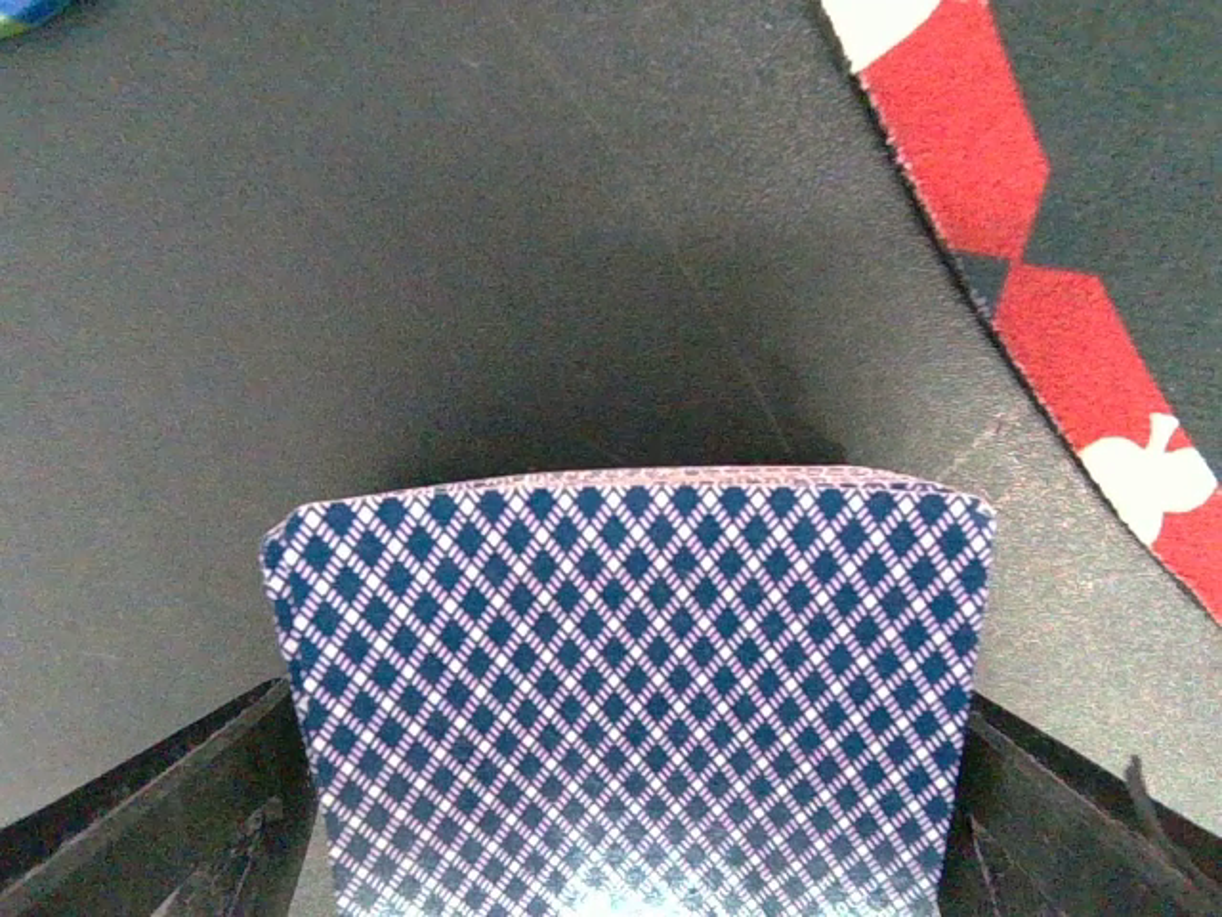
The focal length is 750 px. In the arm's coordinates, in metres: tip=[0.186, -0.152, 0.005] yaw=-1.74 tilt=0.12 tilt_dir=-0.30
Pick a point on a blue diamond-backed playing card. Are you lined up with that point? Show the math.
Blue diamond-backed playing card: at (659, 692)
Going straight down, the gripper lands at: (618, 722)
Offset right in the image ≈ 0.004 m
Offset up in the image ≈ 0.020 m
Image right, in the arm's axes = (cos(yaw), sin(yaw)) = (cos(-1.74), sin(-1.74)) = (-0.168, -0.986)
Image up, in the arm's axes = (-sin(yaw), cos(yaw)) = (0.986, -0.168)
Move = offset right × image right + offset up × image up = 0.004 × (-0.168, -0.986) + 0.020 × (0.986, -0.168) = (0.019, -0.007) m
New position = tip + move = (0.186, -0.152) + (0.019, -0.007) = (0.205, -0.159) m
Length of the move = √(0.019² + (-0.007)²) = 0.02025 m
Lined up (within 0.02 m)? 0.02025 ≥ 0.02, so no
